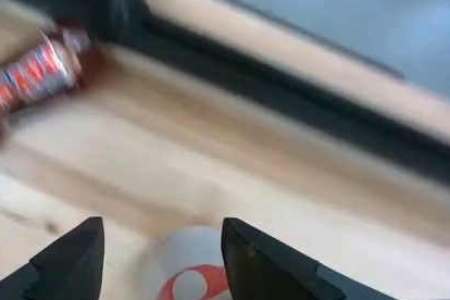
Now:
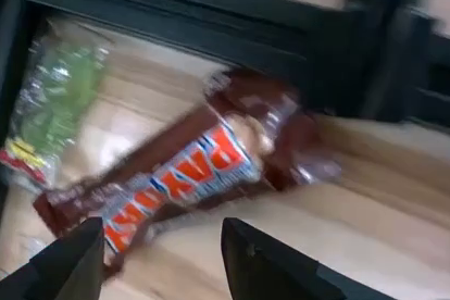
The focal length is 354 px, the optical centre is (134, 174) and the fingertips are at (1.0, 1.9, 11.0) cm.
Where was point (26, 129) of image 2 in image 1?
out of view
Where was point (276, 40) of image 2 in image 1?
[76, 4]
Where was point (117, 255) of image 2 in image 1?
out of view
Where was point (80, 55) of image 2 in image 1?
out of view
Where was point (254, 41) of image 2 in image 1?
[65, 2]
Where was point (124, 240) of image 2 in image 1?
out of view
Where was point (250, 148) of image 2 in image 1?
[67, 64]
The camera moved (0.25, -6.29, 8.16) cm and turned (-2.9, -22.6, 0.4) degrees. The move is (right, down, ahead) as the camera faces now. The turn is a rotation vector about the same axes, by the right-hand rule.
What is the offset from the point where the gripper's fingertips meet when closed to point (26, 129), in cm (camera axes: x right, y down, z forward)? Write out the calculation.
In image 1: out of view, so can't triangulate
Depth ~ 14.4 cm
Right of the camera = (x - centre x) * depth / focal length = (26 - 134) * 14.4 / 354 = -4.4 cm
Down from the camera = (y - centre y) * depth / focal length = (129 - 174) * 14.4 / 354 = -1.8 cm
From the fingertips = (right, down, depth) - fingertips = (-4.4, -1.8, 14.4) - (1.0, 1.9, 11.0) = (-5.4, -3.7, 3.4) cm
Between the fingers? no
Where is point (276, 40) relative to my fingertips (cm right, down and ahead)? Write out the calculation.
In image 1: (76, 4)
Lens distortion: small
Without the rotation = (76, 4) rotated by (2.9, 22.6, -0.4) degrees = (217, -21)
Disparity in y = -21 - 40 = -61 px
Pixels from centre = -21 - 174 = -195 px
Depth = (focal length * move down - pixels from centre * move ahead) / disparity = (354 * (-6.29) - (-195) * 8.16) / (-61) = (-2226.66 - (-1591.2)) / (-61) = -635.46 / (-61) = 10.4 cm
Right of the camera = (x - centre x) * depth / focal length = (276 - 134) * 10.4 / 354 = 4.2 cm
Down from the camera = (y - centre y) * depth / focal length = (40 - 174) * 10.4 / 354 = -3.9 cm
From the fingertips = (right, down, depth) - fingertips = (4.2, -3.9, 10.4) - (1.0, 1.9, 11.0) = (3.2, -5.8, -0.6) cm
Between the fingers? no
